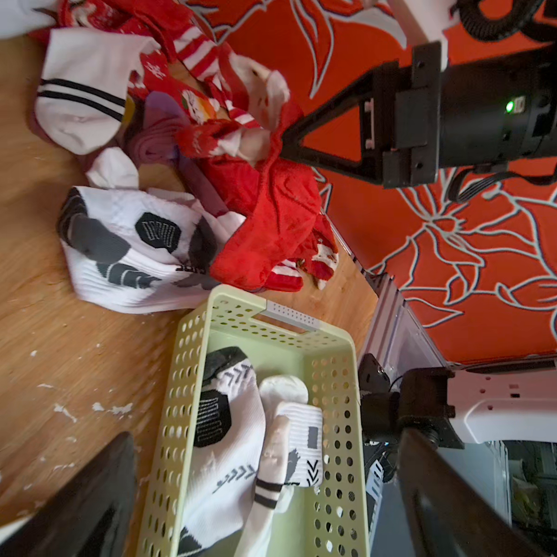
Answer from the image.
For the fingers to line up with the green basket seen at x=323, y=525, the hand should shift 63 mm to the right.
The remaining forward travel before the fingers are even with the green basket is 121 mm.
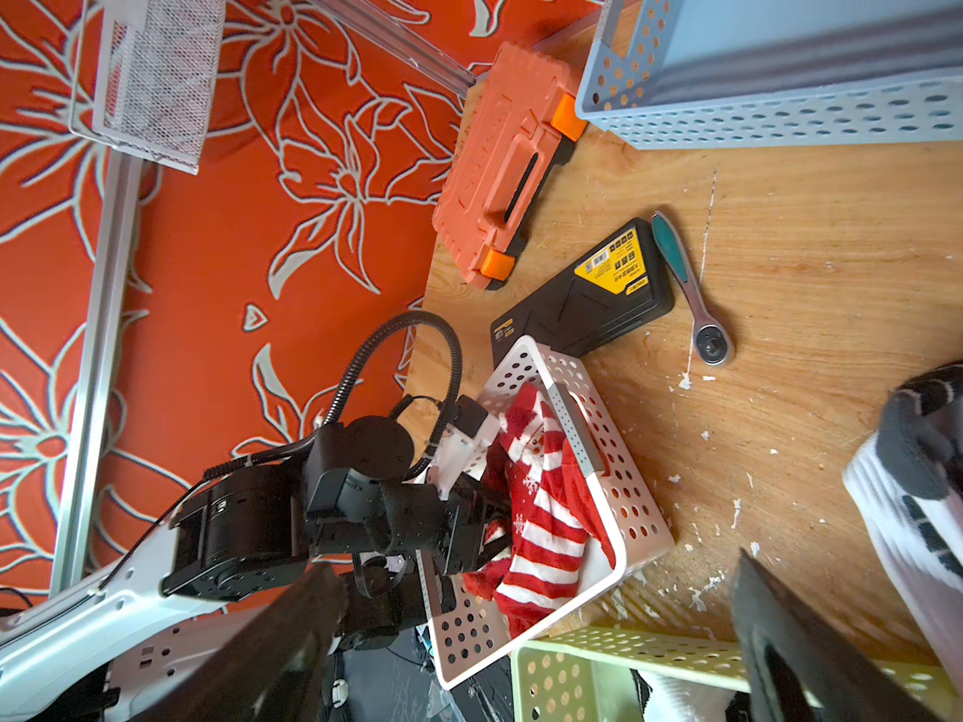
For the fingers to line up with the bare blue basket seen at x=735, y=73, the hand should shift 167 mm to the right.
The remaining forward travel before the fingers are even with the bare blue basket is 347 mm.
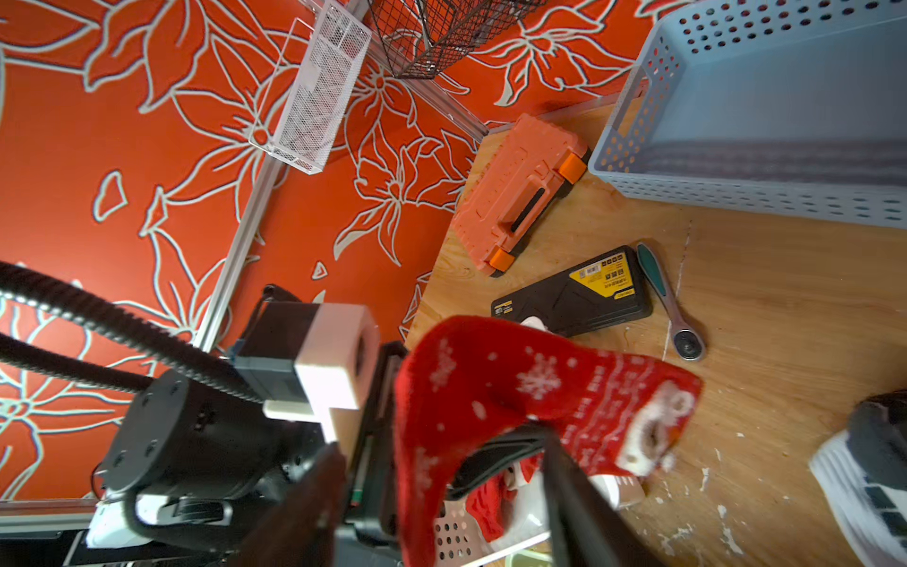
For the fingers to line up with the red sock seen at x=619, y=412, the hand should shift 83 mm to the right.
The remaining forward travel before the fingers are even with the red sock seen at x=619, y=412 is 46 mm.
